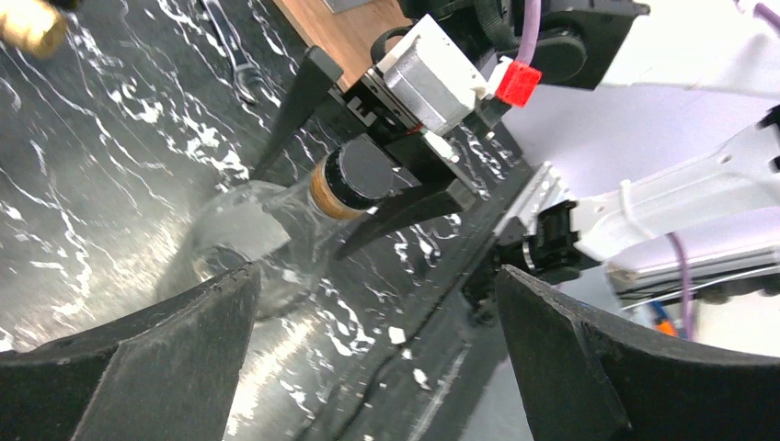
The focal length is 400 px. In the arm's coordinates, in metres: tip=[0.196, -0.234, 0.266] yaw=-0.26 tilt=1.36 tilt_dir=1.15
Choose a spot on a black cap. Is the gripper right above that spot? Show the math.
Black cap: at (359, 167)
Spot straight below the gripper: (209, 346)
Gap right in the picture ≈ -0.011 m, after correcting for the viewing angle (in raw pixels, the point is right of the landing spot)
Gap up in the picture ≈ 0.041 m
Picture right, in the arm's axes = (cos(yaw), sin(yaw)) = (cos(-0.26), sin(-0.26)) = (0.966, -0.257)
Picture up, in the arm's axes = (-sin(yaw), cos(yaw)) = (0.257, 0.966)
Move = gap right × picture right + gap up × picture up = -0.011 × (0.966, -0.257) + 0.041 × (0.257, 0.966) = (0.000, 0.042) m
Goal = tip + move = (0.196, -0.234) + (0.000, 0.042) = (0.196, -0.192) m
Distance to move = √(0.000² + 0.042²) = 0.042 m
Lined up (within 0.02 m)? 0.042 ≥ 0.02, so no
